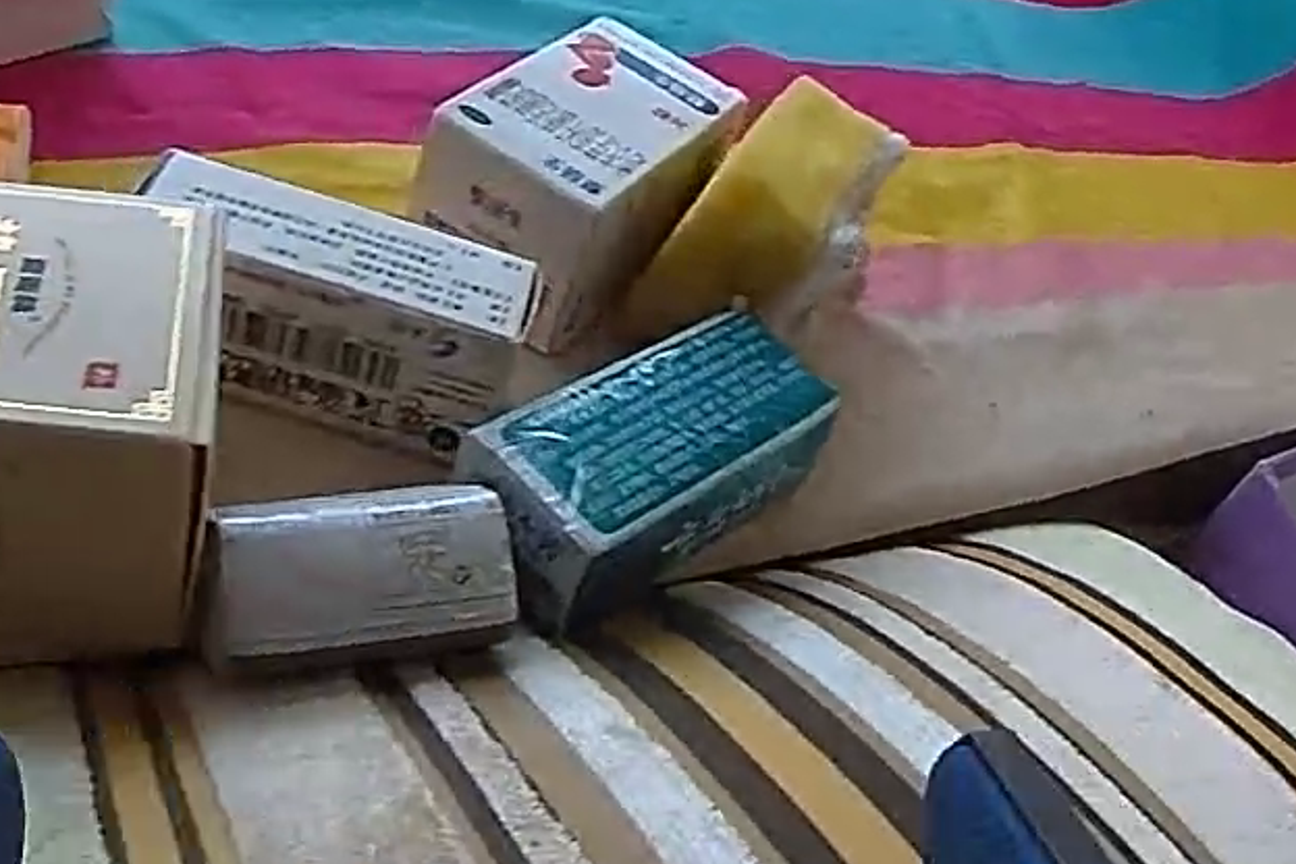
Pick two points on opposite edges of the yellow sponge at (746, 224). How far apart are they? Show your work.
Physical span ~ 3.0 cm
Endpoints: (700, 192), (831, 284)
Span in the image = sqrt((831 - 700)**2 + (284 - 192)**2) = 160 px
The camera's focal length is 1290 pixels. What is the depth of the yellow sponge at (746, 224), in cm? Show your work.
Depth = focal length * physical span / span in the image = 1290 * 3.0 / 160 = 24.2 cm
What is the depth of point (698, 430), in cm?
21.7
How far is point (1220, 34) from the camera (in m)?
0.494
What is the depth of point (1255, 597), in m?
0.287
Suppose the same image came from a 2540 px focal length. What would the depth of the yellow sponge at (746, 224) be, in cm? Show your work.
Depth = focal length * physical span / span in the image = 2540 * 3.0 / 160 = 47.6 cm
